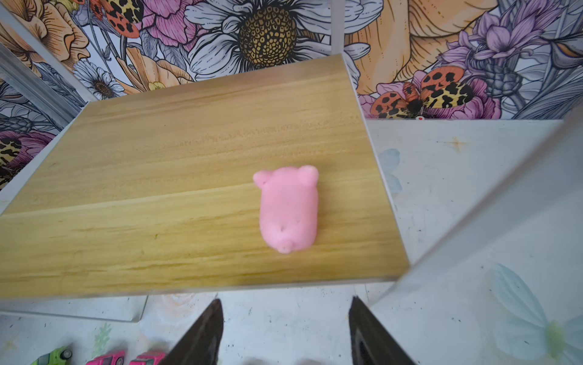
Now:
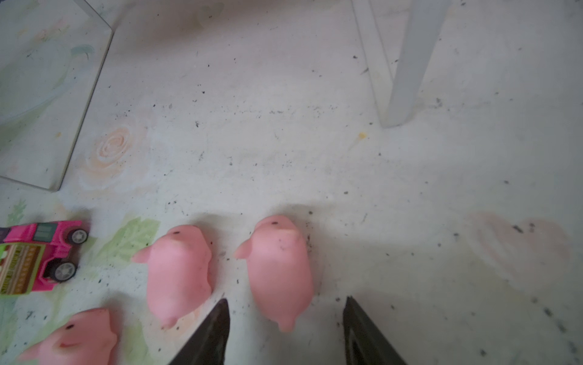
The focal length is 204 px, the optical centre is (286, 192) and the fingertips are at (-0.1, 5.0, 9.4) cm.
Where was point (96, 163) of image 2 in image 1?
[171, 301]
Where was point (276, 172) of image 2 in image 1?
[299, 333]
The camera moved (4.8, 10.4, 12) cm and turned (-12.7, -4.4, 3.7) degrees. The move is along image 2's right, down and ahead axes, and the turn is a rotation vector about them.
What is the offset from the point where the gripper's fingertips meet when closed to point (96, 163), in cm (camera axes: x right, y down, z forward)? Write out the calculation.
Match in image 1: (171, 301)
Lens distortion: small
Corrected for the turn = (171, 301) rotated by (12.7, 4.4, -3.7) degrees = (205, 251)
Disparity in x = 205 - 96 = 109 px
Pixels from centre = 205 - 286 = -81 px
Depth = (focal length * move right - pixels from centre * move ahead) / disparity = (204 * 4.8 - (-81) * 12) / 109 = (979.2 - (-972)) / 109 = 1951.2 / 109 = 17.9 cm
Right of the camera = (x - centre x) * depth / focal length = (96 - 286) * 17.9 / 204 = -16.7 cm
Down from the camera = (y - centre y) * depth / focal length = (163 - 192) * 17.9 / 204 = -2.5 cm
From the fingertips = (right, down, depth) - fingertips = (-16.7, -2.5, 17.9) - (-0.1, 5.0, 9.4) = (-16.6, -7.5, 8.5) cm
Between the fingers? no
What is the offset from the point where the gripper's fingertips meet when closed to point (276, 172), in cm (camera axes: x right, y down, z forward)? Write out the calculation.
Match in image 1: (299, 333)
Lens distortion: small, but non-square pixels can throw off triangulation
Depth by eye ≈ 13.3 cm
Right of the camera = (x - centre x) * depth / focal length = (276 - 286) * 13.3 / 204 = -0.7 cm
Down from the camera = (y - centre y) * depth / focal length = (172 - 192) * 13.3 / 204 = -1.3 cm
From the fingertips = (right, down, depth) - fingertips = (-0.7, -1.3, 13.3) - (-0.1, 5.0, 9.4) = (-0.6, -6.3, 3.9) cm
Between the fingers? no
